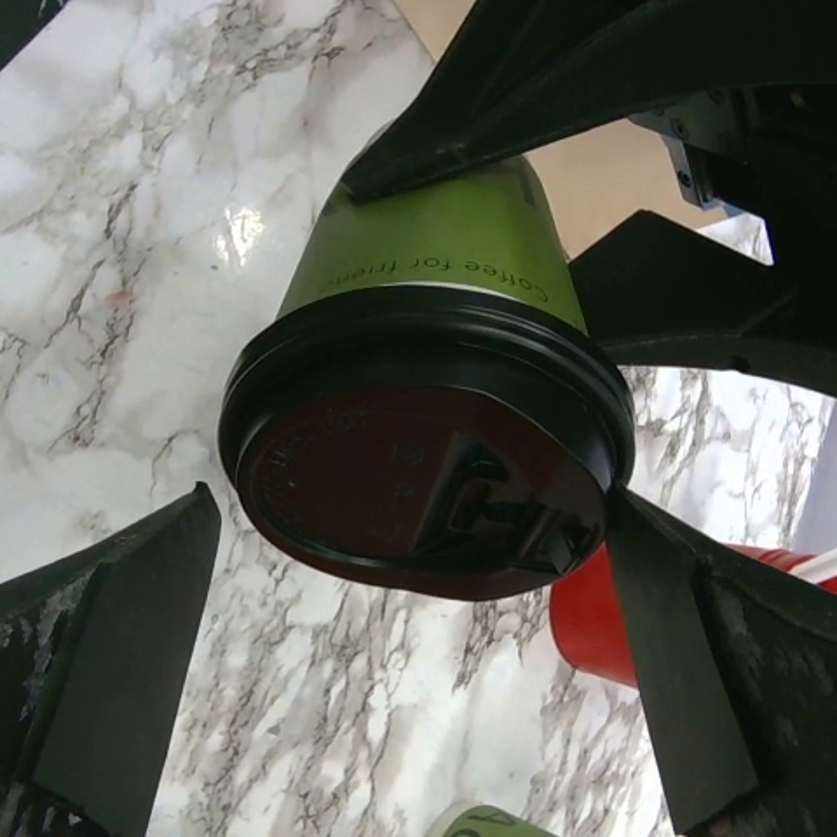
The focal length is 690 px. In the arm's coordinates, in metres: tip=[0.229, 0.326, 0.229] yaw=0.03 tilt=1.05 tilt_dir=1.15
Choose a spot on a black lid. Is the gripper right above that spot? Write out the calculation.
Black lid: pixel (428, 440)
Where the gripper would land: (407, 512)
Offset right in the picture ~ -0.010 m, ignoring height (the point only appears right of the landing spot because of the viewpoint)
Offset up in the picture ~ 0.016 m
Picture right, in the arm's axes = (cos(yaw), sin(yaw)) = (cos(0.03), sin(0.03)) = (1.000, 0.030)
Picture up, in the arm's axes = (-sin(yaw), cos(yaw)) = (-0.030, 1.000)
Move = offset right * picture right + offset up * picture up = -0.010 * (1.000, 0.030) + 0.016 * (-0.030, 1.000) = (-0.010, 0.016) m
New position = tip + move = (0.229, 0.326) + (-0.010, 0.016) = (0.219, 0.342) m
Length of the move = sqrt((-0.010)**2 + 0.016**2) = 0.019 m
Lined up (within 0.02 m)? 0.019 < 0.02, so yes
